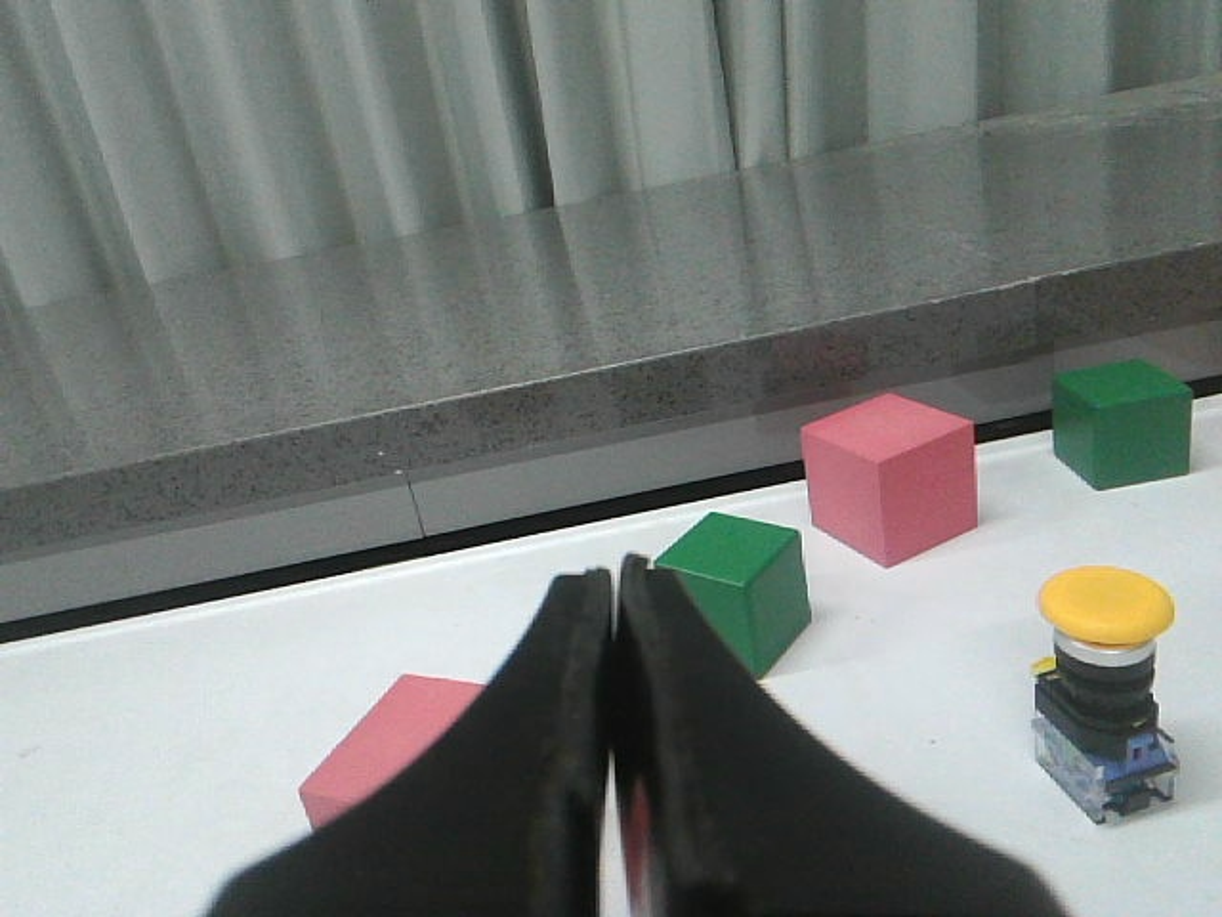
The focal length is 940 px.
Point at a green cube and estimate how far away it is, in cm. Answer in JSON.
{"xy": [739, 568], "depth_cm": 39.6}
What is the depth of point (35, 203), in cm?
103.3
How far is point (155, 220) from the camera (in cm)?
105.4
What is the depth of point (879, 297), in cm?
53.7
